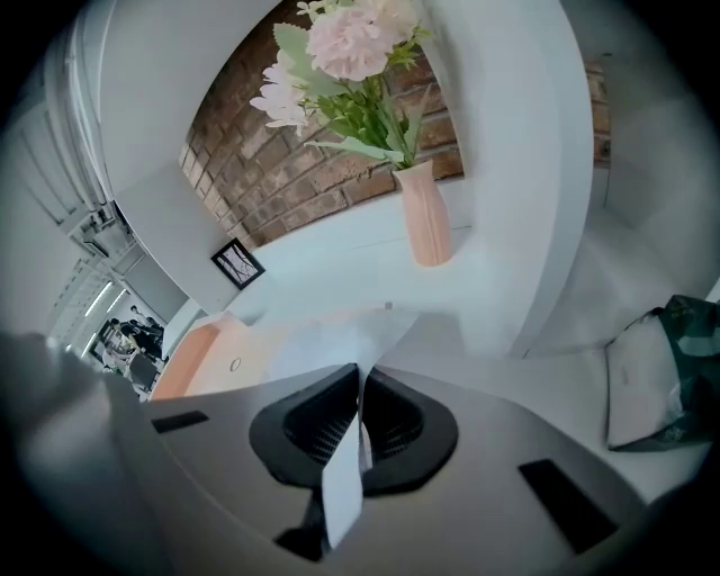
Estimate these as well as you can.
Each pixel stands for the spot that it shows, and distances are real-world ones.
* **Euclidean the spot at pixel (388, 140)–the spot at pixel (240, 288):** 62.7 cm
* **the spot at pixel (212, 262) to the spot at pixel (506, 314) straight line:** 71.6 cm
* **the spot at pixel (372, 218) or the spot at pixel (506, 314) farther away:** the spot at pixel (372, 218)
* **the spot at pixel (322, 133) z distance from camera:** 27.2 cm
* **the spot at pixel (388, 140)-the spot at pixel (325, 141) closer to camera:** the spot at pixel (388, 140)
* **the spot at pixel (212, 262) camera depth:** 45.3 cm
